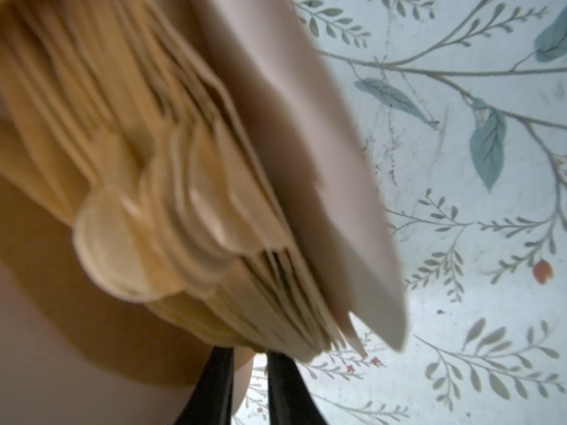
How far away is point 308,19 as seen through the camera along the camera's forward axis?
12.1 cm

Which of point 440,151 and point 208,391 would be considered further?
point 440,151

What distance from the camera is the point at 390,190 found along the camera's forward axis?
0.420 ft

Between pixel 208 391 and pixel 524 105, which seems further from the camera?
pixel 524 105

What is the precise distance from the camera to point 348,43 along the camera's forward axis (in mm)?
122

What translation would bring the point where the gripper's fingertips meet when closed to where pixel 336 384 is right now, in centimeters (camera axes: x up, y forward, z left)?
(-3.9, 4.2, -4.2)

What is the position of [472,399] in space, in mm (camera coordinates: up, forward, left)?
(-88, 136, -93)

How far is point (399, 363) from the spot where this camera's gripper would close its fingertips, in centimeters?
8.7

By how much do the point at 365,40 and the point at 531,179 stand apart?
99 millimetres

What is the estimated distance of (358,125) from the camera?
0.126 metres

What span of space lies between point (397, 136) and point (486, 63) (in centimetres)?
4.8

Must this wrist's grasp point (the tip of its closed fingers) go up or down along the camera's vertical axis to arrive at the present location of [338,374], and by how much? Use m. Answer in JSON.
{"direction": "down", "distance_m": 0.033}

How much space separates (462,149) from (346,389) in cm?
12.9

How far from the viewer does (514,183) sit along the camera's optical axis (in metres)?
0.128

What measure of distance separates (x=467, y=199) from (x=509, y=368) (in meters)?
0.080

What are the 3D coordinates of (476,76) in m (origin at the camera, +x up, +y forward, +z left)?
(0.060, 0.124, -0.089)

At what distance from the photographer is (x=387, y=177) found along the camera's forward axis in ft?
0.419

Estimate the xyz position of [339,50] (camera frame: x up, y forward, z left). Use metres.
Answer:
(0.076, 0.123, -0.027)

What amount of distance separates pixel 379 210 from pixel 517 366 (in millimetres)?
96

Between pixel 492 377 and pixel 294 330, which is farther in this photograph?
pixel 492 377

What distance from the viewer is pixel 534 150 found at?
0.126 metres

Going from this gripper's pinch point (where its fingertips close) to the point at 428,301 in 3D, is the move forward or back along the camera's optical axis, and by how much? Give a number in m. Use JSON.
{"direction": "forward", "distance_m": 0.038}

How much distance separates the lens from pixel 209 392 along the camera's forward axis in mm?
62

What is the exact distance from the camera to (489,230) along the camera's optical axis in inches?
5.09

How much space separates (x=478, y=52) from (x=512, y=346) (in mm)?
133
